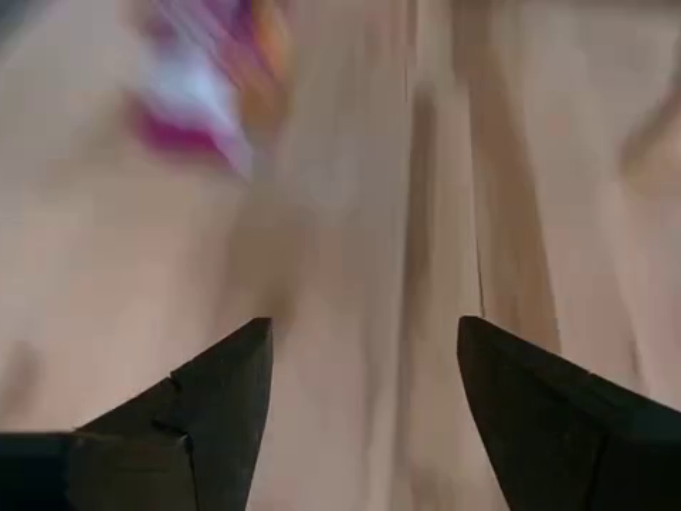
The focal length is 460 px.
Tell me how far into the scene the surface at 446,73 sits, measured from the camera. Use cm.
about 37.1 cm
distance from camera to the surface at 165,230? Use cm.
about 25.6 cm
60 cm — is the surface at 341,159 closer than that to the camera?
yes
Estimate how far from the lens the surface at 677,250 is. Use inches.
about 11.6 in
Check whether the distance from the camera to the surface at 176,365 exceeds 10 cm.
yes
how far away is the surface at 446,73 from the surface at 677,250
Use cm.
about 20.6 cm
